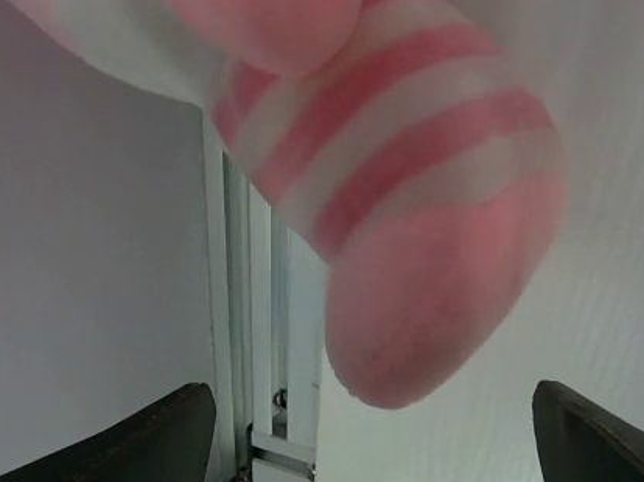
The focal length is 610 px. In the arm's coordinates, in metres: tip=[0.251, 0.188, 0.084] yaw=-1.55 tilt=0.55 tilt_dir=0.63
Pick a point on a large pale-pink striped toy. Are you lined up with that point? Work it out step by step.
Large pale-pink striped toy: pixel (371, 111)
Where the gripper would land: (440, 298)
Error right in the image ≈ 0.003 m
Error up in the image ≈ 0.068 m
Image right, in the arm's axes = (cos(yaw), sin(yaw)) = (cos(-1.55), sin(-1.55)) = (0.021, -1.000)
Image up, in the arm's axes = (-sin(yaw), cos(yaw)) = (1.000, 0.021)
Move = error right * image right + error up * image up = 0.003 * (0.021, -1.000) + 0.068 * (1.000, 0.021) = (0.068, -0.002) m
Goal = tip + move = (0.251, 0.188) + (0.068, -0.002) = (0.319, 0.186) m
Distance to move = sqrt(0.068^2 + (-0.002)^2) = 0.068 m
Lined up (within 0.02 m)? 0.068 >= 0.02, so no
